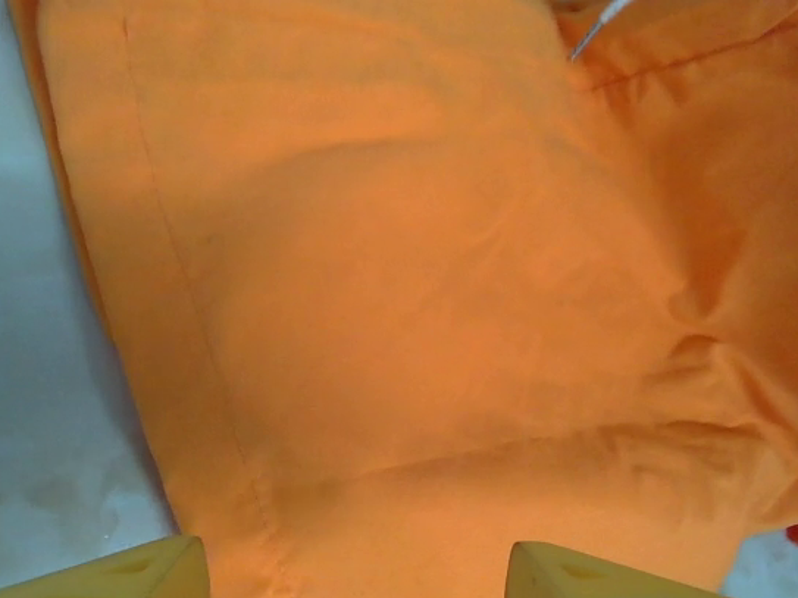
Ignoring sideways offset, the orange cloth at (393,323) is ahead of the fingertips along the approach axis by 10 centimeters.
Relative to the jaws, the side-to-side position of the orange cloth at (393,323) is 1 centimeter to the right.
